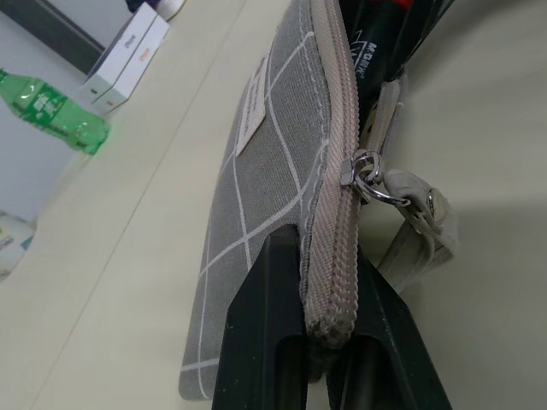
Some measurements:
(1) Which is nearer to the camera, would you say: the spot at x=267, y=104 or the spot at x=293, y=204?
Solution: spot at x=293, y=204
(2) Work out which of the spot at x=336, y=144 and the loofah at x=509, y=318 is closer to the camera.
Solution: no loofah in view
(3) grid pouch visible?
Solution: yep
